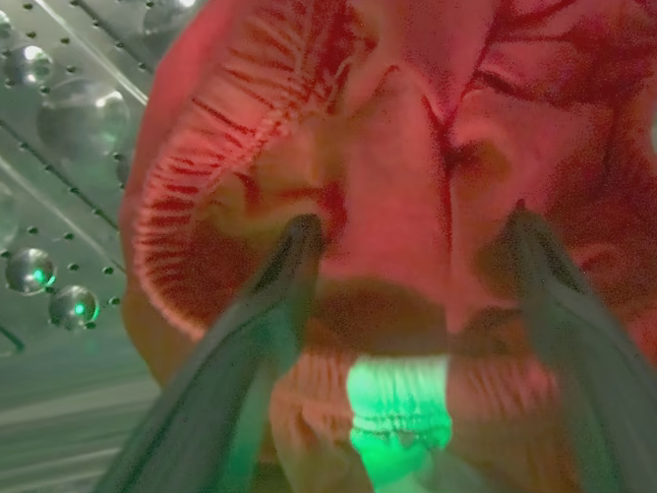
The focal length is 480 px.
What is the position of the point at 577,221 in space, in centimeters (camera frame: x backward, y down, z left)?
(-10.9, -0.5, -6.0)

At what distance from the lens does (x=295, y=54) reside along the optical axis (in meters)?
0.118

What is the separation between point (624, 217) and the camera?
0.344ft

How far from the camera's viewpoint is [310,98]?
0.120 m

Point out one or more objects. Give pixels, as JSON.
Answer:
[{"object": "red garment", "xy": [429, 55]}]

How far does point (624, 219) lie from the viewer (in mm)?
105

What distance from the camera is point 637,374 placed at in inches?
2.50

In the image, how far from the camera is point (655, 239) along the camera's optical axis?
0.329ft

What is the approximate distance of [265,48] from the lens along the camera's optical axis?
0.117m

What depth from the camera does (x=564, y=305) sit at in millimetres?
77
